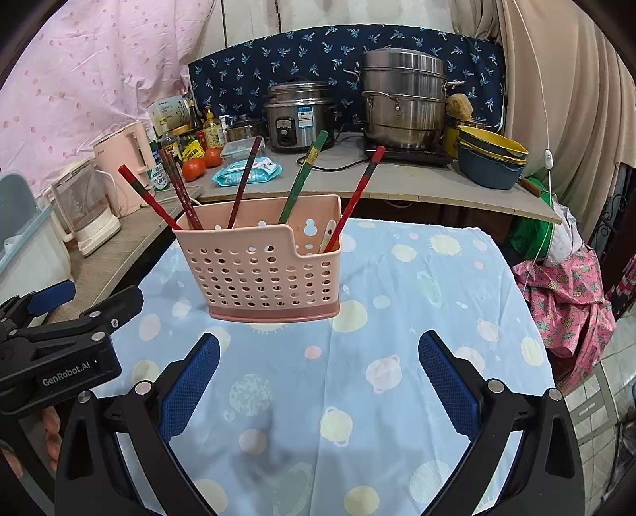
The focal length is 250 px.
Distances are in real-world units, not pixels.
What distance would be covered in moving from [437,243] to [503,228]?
441mm

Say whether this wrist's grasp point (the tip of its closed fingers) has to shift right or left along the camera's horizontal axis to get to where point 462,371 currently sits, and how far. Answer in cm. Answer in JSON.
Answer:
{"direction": "right", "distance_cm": 5.1}

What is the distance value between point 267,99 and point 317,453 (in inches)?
37.69

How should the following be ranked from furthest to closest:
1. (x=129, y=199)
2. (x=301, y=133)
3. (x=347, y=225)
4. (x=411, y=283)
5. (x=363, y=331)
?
(x=301, y=133), (x=129, y=199), (x=347, y=225), (x=411, y=283), (x=363, y=331)

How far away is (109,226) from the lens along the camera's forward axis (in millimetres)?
440

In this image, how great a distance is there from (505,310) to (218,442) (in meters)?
0.42

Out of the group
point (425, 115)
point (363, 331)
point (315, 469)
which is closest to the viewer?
point (315, 469)

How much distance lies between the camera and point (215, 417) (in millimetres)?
218

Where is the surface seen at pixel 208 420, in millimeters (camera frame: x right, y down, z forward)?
(-123, 171, 215)

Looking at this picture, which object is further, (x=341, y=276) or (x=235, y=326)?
(x=341, y=276)

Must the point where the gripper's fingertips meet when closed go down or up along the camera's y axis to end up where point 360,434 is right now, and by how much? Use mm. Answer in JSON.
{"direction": "down", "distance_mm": 132}

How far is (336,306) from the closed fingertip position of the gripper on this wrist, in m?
0.19

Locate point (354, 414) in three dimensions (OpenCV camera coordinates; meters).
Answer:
(0.036, 0.153, 0.221)

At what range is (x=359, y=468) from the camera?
0.578 feet

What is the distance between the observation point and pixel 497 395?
0.06 metres

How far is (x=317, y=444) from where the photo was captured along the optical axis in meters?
0.20

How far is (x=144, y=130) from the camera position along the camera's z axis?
1.467 feet

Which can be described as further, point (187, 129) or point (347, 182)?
point (187, 129)

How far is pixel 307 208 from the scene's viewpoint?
28.1 centimetres

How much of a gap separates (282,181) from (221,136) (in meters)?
0.54

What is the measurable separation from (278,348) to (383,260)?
0.22 m

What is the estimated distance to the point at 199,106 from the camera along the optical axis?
93.6 centimetres

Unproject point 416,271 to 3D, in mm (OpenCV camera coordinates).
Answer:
(155, 8, 372)

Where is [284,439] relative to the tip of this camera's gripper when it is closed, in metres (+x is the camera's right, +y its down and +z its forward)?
(-0.037, 0.138, 0.074)

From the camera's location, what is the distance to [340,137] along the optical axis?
95.9cm

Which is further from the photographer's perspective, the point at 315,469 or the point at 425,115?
the point at 425,115

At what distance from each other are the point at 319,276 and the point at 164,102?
1125 millimetres
